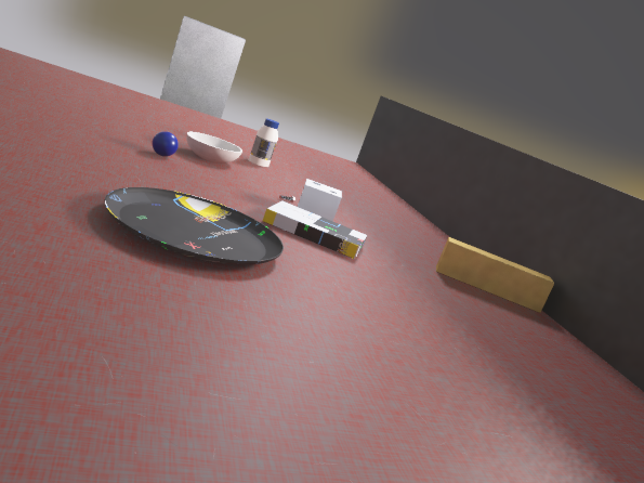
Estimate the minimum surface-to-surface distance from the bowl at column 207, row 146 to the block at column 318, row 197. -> 18.2 cm
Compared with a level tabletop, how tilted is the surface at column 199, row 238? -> 0°
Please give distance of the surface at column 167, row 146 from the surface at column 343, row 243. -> 37.0 cm
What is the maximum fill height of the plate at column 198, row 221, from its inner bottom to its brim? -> 1.2 cm
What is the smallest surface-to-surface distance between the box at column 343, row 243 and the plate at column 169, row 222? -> 5.7 cm
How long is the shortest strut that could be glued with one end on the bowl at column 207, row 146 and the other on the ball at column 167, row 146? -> 5.6 cm
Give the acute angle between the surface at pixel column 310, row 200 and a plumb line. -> 0°
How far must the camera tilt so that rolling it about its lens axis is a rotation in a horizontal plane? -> 74°
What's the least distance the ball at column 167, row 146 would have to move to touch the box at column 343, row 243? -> 22.5 cm
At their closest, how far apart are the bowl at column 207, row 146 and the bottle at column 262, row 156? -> 7.6 cm
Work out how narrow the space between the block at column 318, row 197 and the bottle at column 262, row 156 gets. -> 27.1 cm
